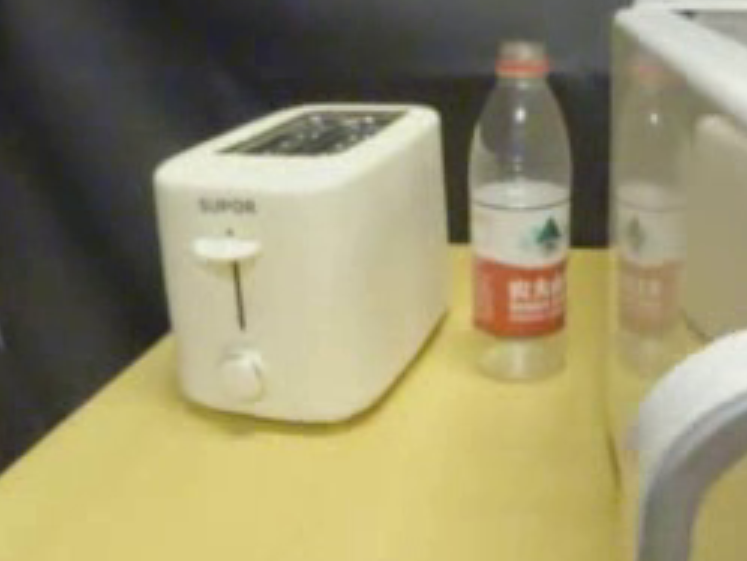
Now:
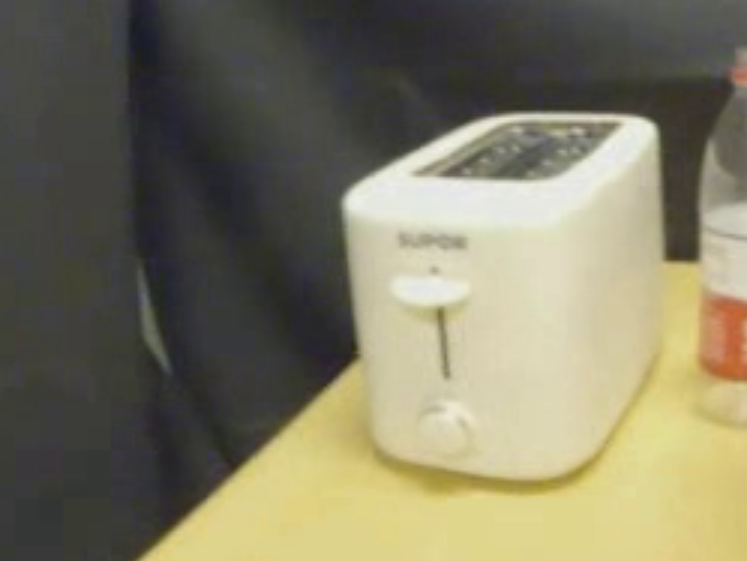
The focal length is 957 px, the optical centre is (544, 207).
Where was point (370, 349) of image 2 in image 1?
[177, 309]
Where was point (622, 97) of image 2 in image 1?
[414, 91]
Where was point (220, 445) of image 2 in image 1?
[47, 410]
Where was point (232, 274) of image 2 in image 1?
[62, 255]
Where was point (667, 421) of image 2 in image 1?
[447, 376]
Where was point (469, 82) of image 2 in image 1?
[283, 80]
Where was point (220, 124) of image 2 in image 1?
[52, 116]
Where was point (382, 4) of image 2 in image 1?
[205, 6]
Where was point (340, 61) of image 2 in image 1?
[167, 59]
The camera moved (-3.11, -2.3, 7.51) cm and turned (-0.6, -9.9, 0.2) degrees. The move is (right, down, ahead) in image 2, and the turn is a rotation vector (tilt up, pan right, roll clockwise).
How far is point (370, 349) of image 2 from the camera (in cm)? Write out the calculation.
Match in image 1: (177, 309)
Lens distortion: too large to triangulate
Depth ≈ 50.9 cm
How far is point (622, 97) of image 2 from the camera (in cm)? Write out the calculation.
Match in image 1: (414, 91)
Lens distortion: too large to triangulate
Depth ≈ 79.6 cm
